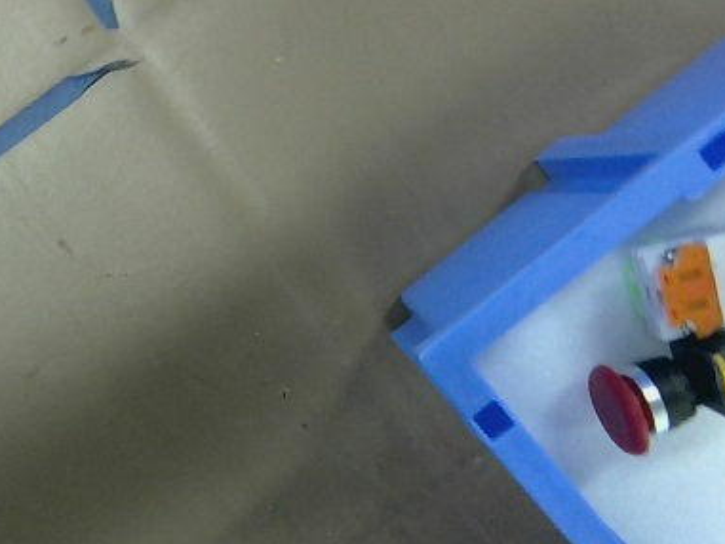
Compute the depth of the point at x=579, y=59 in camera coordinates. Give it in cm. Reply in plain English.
Around 33.9 cm.
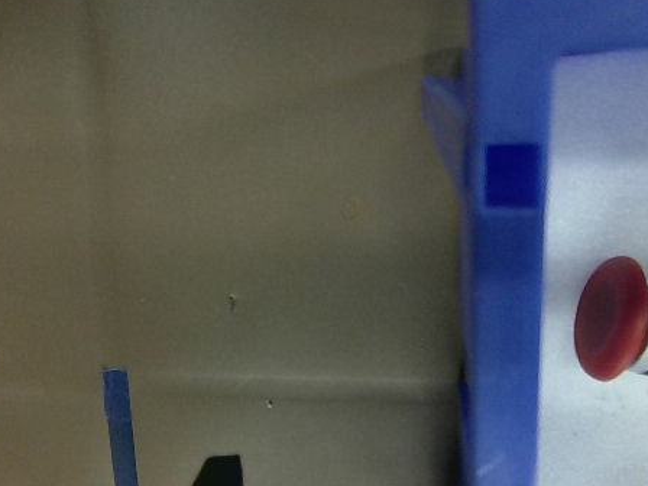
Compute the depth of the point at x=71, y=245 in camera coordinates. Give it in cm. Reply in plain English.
Around 25.7 cm.
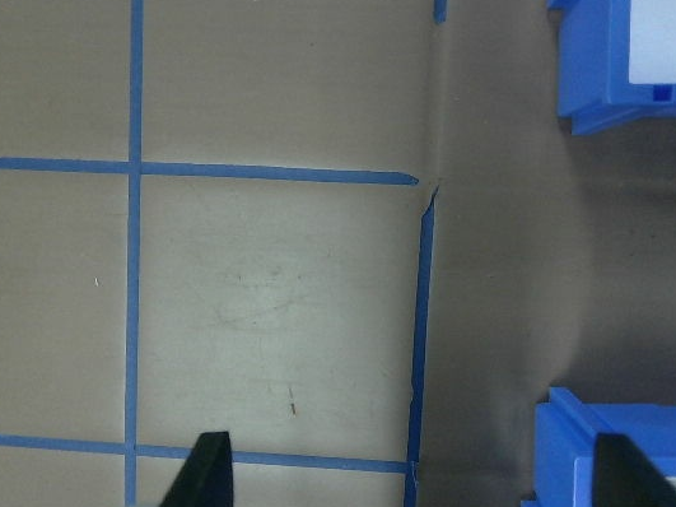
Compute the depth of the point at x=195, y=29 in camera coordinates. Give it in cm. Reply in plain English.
Around 46.7 cm.
